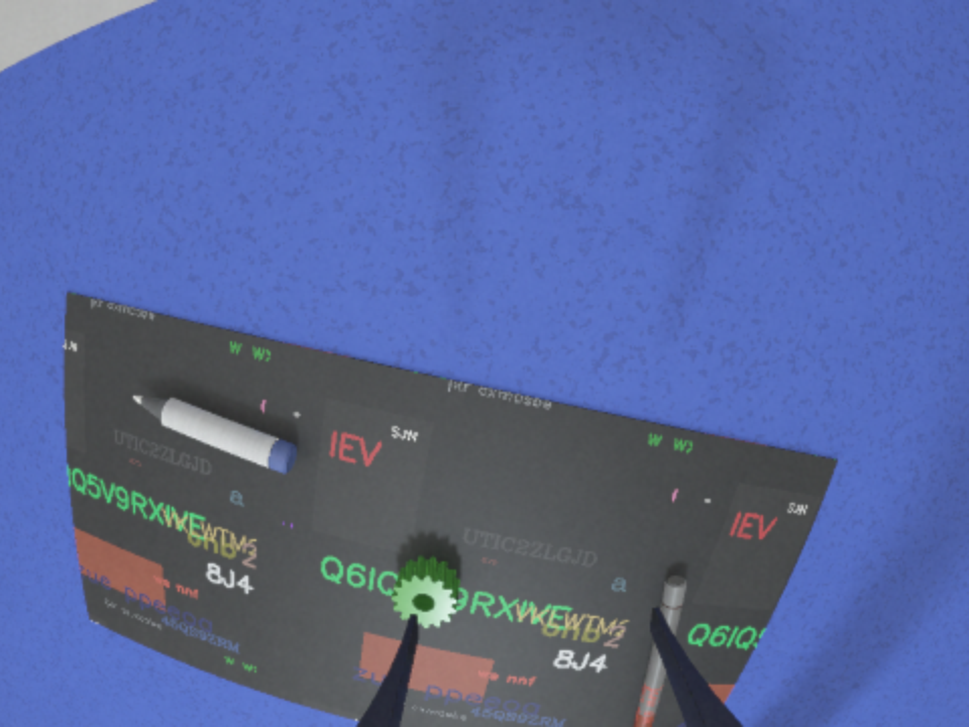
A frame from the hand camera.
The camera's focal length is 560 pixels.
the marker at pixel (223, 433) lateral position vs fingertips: Left 13.7 centimeters
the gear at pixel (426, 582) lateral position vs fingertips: Left 4.5 centimeters
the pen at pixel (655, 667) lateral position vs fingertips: Right 6.9 centimeters
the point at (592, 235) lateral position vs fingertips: Right 2.6 centimeters
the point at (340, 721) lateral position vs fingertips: Left 10.8 centimeters
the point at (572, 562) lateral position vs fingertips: Right 2.3 centimeters
